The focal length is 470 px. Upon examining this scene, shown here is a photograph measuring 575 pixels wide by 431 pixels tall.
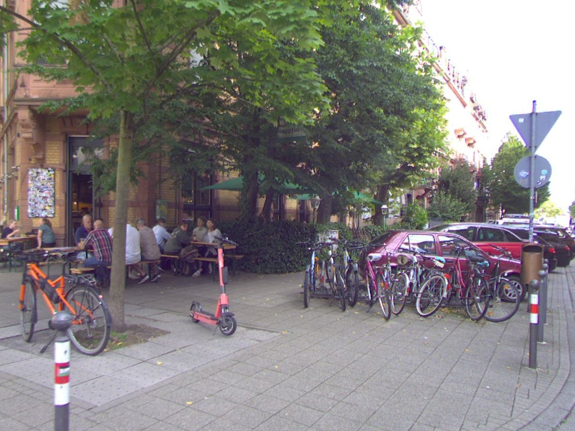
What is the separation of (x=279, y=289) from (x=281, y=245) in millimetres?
2976

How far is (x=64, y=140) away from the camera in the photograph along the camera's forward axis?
1343cm

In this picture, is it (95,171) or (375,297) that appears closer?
(375,297)

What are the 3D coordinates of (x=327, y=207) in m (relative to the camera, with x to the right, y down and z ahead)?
(1.45, -0.28, 17.86)

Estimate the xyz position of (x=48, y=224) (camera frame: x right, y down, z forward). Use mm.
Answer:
(-6758, 237, 12778)

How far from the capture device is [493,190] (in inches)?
2695

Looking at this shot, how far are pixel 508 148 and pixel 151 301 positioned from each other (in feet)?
217

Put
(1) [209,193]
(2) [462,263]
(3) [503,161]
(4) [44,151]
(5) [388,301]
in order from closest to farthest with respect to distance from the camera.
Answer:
(5) [388,301] → (2) [462,263] → (4) [44,151] → (1) [209,193] → (3) [503,161]

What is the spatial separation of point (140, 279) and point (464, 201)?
34696 mm

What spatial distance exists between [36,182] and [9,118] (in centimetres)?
261

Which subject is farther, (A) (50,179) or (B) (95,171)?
(A) (50,179)

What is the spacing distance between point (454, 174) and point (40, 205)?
114 ft

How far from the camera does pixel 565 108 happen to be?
8977 millimetres

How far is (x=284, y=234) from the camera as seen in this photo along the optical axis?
12.7m

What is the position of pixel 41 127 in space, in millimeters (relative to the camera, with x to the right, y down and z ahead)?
(-7110, -2459, 13130)

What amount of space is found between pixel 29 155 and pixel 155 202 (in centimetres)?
393

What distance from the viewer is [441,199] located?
3847 cm

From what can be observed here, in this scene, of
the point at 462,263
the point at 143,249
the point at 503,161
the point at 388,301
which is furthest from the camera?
the point at 503,161

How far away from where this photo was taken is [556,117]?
905 cm

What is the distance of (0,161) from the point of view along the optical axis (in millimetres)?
19134

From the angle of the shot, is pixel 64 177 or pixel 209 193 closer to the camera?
pixel 64 177

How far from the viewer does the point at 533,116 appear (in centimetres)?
921

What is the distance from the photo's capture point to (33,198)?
1335 cm
